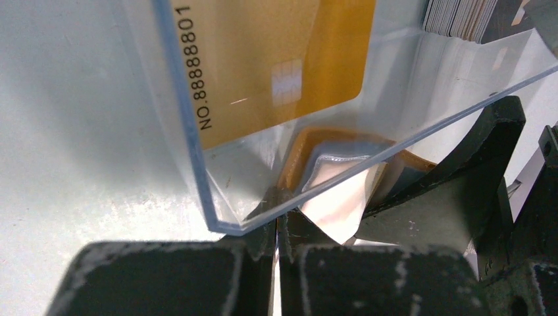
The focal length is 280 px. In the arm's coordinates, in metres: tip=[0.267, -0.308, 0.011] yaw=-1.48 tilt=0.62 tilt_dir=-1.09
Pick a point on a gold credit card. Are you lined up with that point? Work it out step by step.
Gold credit card: at (274, 52)
Going straight down, the gripper lands at: (274, 190)
Error right in the picture ≈ -0.024 m
Error up in the picture ≈ 0.087 m
Picture right, in the arm's axes = (cos(yaw), sin(yaw)) = (cos(-1.48), sin(-1.48)) = (0.091, -0.996)
Picture up, in the arm's axes = (-sin(yaw), cos(yaw)) = (0.996, 0.091)
Move = error right × picture right + error up × picture up = -0.024 × (0.091, -0.996) + 0.087 × (0.996, 0.091) = (0.084, 0.032) m
Target = tip + move = (0.267, -0.308) + (0.084, 0.032) = (0.351, -0.276) m
Length of the move = √(0.084² + 0.032²) = 0.090 m
Lined up (within 0.02 m)? 0.090 ≥ 0.02, so no
